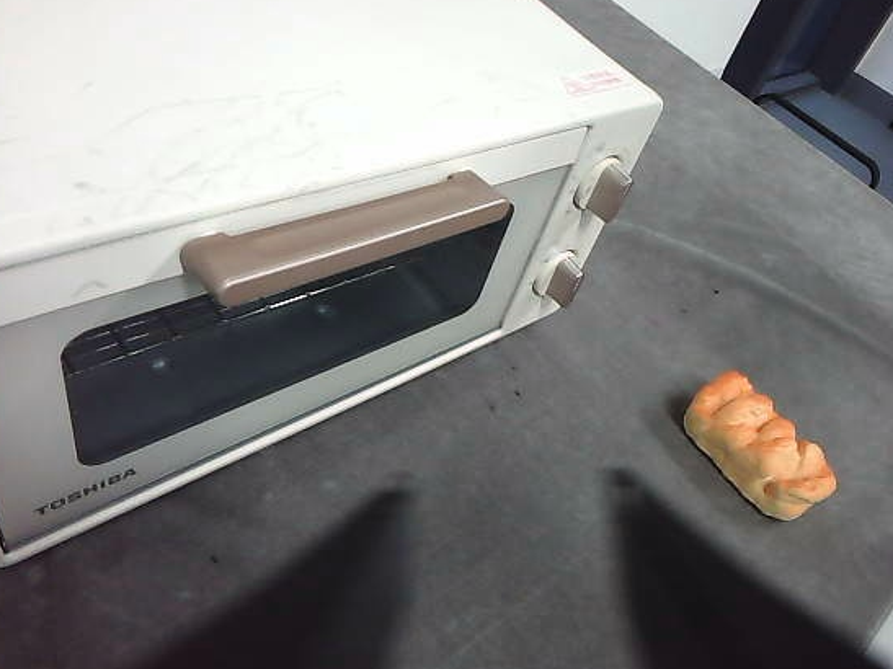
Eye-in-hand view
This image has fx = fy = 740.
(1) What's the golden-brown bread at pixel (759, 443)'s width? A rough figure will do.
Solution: 0.06 meters.
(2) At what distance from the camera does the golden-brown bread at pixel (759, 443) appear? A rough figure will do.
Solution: 0.50 meters.
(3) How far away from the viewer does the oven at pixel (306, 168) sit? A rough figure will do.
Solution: 0.28 meters.
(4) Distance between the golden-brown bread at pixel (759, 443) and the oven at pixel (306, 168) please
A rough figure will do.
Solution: 0.36 meters.
